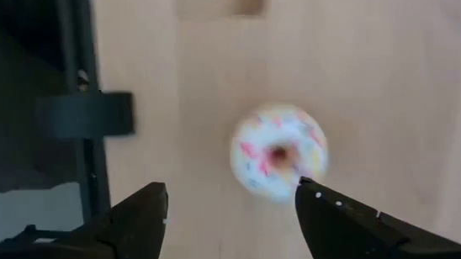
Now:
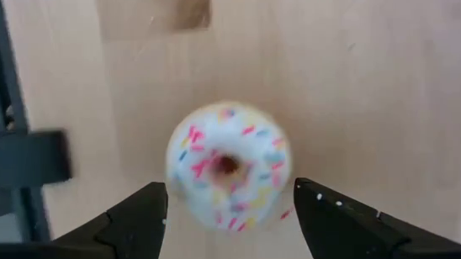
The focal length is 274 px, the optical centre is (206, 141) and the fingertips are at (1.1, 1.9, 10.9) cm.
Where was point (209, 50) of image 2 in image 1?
[260, 34]
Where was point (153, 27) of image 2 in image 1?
[218, 10]
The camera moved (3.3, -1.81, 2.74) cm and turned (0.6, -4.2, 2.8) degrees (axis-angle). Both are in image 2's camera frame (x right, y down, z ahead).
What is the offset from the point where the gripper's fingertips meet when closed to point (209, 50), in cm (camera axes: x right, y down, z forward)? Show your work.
Same point in image 1: (260, 34)
Lens distortion: small
Without the rotation = (260, 34) rotated by (-0.6, 4.2, -2.8) degrees = (276, 33)
Parallax in x = 276 - 209 = 67 px
Pixels from centre = 276 - 206 = 70 px
Depth = (focal length × move right - pixels from centre × move ahead) / parallax = (274 × 3.3 - 70 × 2.74) / 67 = (904.2 - 191.8) / 67 = 712.4 / 67 = 10.6 cm
Right of the camera = (x - centre x) × depth / focal length = (209 - 206) × 10.6 / 274 = 0.1 cm
Down from the camera = (y - centre y) × depth / focal length = (50 - 141) × 10.6 / 274 = -3.5 cm
From the fingertips = (right, down, depth) - fingertips = (0.1, -3.5, 10.6) - (1.1, 1.9, 10.9) = (-1.0, -5.4, -0.3) cm
Would closing now pinch that exact spot? no
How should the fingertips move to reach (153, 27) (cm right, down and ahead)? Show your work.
Same point in image 1: (218, 10)
Lens distortion: small
Without the rotation = (218, 10) rotated by (-0.6, 4.2, -2.8) degrees = (232, 12)
Parallax in x = 232 - 153 = 79 px
Pixels from centre = 232 - 206 = 26 px
Depth = (focal length × move right - pixels from centre × move ahead) / parallax = (274 × 3.3 - 26 × 2.74) / 79 = (904.2 - 71.24) / 79 = 832.96 / 79 = 10.5 cm
Right of the camera = (x - centre x) × depth / focal length = (153 - 206) × 10.5 / 274 = -2.0 cm
Down from the camera = (y - centre y) × depth / focal length = (27 - 141) × 10.5 / 274 = -4.4 cm
From the fingertips = (right, down, depth) - fingertips = (-2.0, -4.4, 10.5) - (1.1, 1.9, 10.9) = (-3.1, -6.3, -0.4) cm
Would closing now pinch that exact spot? no
